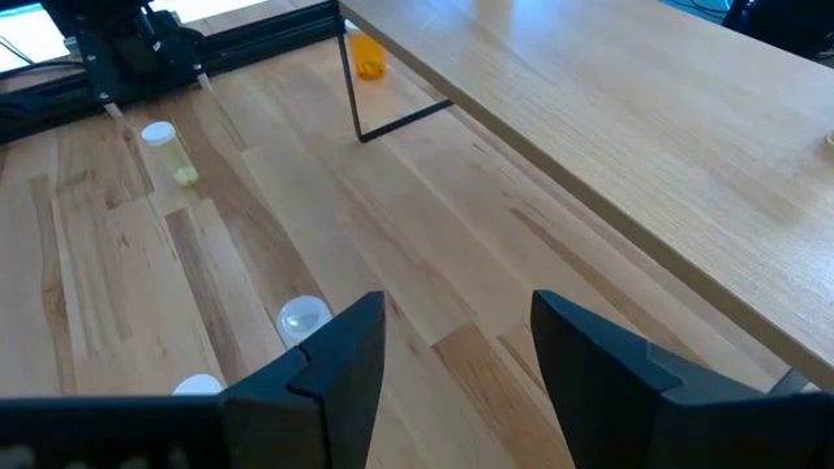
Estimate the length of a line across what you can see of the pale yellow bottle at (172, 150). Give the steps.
True size: about 6.3 cm
Endpoints: (151, 124), (196, 180)
Size in the image = sqrt((196 - 151)^2 + (180 - 124)^2) = 72 px
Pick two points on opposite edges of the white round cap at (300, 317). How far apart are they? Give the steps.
True size: about 3.1 cm
Endpoints: (279, 331), (324, 302)
Size in the image = sqrt((324 - 279)^2 + (331 - 302)^2) = 54 px
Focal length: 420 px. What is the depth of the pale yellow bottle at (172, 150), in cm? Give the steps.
Depth = focal length * true size / size in the image = 420 * 6.3 / 72 = 36.8 cm
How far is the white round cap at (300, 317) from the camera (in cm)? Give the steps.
Depth = focal length * true size / size in the image = 420 * 3.1 / 54 = 24.1 cm
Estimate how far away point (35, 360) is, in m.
0.303
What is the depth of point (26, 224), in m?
0.386
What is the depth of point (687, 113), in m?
0.229
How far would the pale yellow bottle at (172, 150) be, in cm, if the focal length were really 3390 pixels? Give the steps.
Depth = focal length * true size / size in the image = 3390 * 6.3 / 72 = 296.6 cm
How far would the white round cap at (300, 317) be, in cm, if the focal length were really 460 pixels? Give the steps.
Depth = focal length * true size / size in the image = 460 * 3.1 / 54 = 26.4 cm
